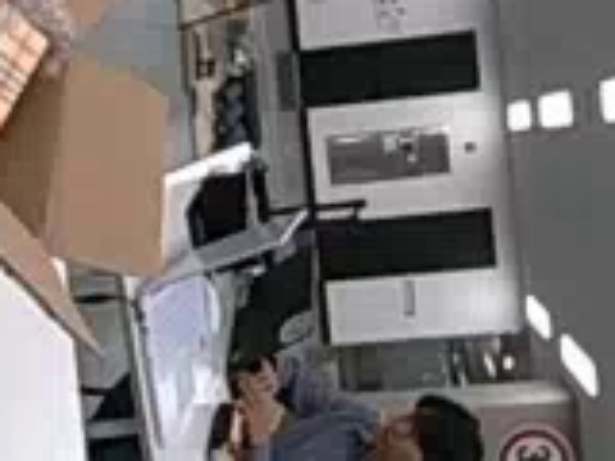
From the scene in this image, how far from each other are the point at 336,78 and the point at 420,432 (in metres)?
7.365

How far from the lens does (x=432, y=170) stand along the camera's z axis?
30.609 feet

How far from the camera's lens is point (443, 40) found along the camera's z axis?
9.009m

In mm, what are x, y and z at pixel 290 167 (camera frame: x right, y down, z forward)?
(-193, -722, 9362)

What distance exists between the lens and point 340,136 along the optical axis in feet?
30.413

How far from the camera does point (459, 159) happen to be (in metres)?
9.304

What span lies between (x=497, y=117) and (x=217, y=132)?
16.098 feet

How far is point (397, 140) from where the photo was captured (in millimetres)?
9268

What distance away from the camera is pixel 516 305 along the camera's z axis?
31.513 feet

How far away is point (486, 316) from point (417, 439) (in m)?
7.771

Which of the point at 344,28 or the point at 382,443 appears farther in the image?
the point at 344,28

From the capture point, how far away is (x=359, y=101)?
30.107 ft

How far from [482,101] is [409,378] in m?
3.423

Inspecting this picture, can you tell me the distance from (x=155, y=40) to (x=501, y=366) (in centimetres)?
725.2

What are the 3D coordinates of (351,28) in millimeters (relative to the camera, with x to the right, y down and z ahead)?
(485, -2214, 9003)

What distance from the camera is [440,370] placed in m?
10.131

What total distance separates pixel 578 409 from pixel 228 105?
4.945m

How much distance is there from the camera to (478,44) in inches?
355.33

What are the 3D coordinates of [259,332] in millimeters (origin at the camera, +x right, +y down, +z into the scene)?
(-106, 224, 1858)
